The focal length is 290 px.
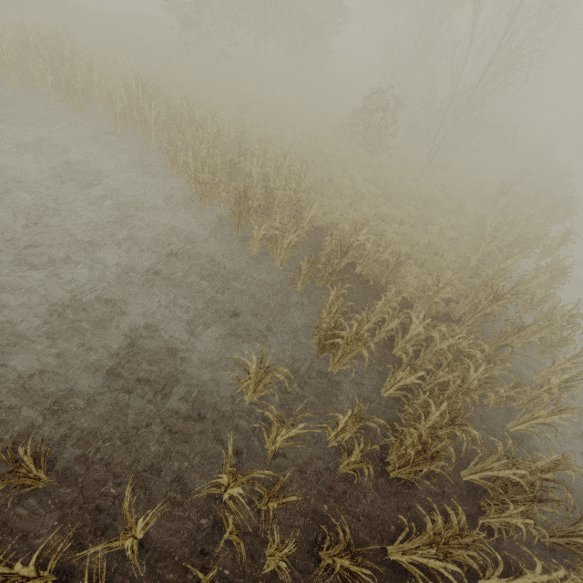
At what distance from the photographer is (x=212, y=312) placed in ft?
23.2

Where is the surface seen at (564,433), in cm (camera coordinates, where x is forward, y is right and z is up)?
(753, 705, -366)

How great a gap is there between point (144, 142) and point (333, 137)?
34.0ft

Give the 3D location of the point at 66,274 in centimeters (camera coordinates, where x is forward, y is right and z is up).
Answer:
(672, -518, 39)

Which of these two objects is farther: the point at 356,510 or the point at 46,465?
the point at 356,510

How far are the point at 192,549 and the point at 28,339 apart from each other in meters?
4.76

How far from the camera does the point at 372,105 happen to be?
15438 millimetres

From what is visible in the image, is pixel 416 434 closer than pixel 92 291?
Yes

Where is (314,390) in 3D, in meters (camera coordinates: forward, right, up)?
(6.42, 0.51, -2.18)

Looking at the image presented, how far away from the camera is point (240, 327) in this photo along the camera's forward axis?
23.0 ft

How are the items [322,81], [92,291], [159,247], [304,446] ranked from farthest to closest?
1. [322,81]
2. [159,247]
3. [92,291]
4. [304,446]

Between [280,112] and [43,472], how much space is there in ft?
61.8

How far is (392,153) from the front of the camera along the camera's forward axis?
17.4m

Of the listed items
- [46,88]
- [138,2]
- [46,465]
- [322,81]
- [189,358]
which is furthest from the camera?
[138,2]

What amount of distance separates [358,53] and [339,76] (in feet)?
78.9

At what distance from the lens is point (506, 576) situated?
5.06 meters

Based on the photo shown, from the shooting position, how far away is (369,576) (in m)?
4.57

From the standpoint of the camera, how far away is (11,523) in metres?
3.94

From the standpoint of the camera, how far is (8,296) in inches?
237

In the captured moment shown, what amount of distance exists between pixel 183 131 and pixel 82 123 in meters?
4.57

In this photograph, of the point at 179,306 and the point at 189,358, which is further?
the point at 179,306

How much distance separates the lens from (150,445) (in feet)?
16.2
